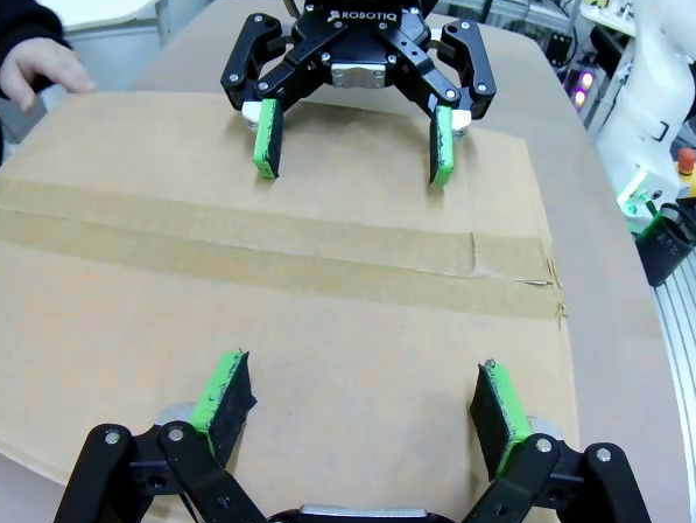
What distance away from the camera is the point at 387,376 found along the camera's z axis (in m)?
0.150

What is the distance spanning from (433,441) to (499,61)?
0.589m

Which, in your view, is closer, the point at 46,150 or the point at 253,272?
the point at 253,272

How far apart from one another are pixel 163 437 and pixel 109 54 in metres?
1.321

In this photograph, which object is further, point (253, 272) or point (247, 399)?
point (253, 272)

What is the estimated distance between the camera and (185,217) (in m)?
0.190

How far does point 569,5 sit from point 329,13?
1.601m

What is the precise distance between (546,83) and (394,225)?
49.4cm

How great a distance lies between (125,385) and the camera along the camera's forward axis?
13.7 cm

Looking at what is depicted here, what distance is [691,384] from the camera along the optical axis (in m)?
0.408

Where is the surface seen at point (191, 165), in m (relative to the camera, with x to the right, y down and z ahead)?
(-0.083, -0.051, 0.212)

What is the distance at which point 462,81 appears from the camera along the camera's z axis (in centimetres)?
22.6

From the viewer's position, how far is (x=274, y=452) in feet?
0.424

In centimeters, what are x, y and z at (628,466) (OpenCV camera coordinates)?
(6.8, 4.9, 7.8)

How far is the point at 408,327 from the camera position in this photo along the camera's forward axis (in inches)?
6.39

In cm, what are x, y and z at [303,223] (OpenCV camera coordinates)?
(-2.0, -1.7, 19.2)

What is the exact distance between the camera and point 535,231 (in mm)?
197

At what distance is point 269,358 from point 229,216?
75mm

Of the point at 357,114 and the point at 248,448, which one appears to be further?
the point at 357,114

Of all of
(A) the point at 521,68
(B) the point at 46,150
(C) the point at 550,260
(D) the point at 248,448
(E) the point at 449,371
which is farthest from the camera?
(A) the point at 521,68

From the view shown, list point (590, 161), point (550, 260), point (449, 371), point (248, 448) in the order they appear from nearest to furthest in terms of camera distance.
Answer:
1. point (248, 448)
2. point (449, 371)
3. point (550, 260)
4. point (590, 161)

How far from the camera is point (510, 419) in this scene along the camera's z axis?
10.3 cm

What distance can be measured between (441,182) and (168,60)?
18.50 inches
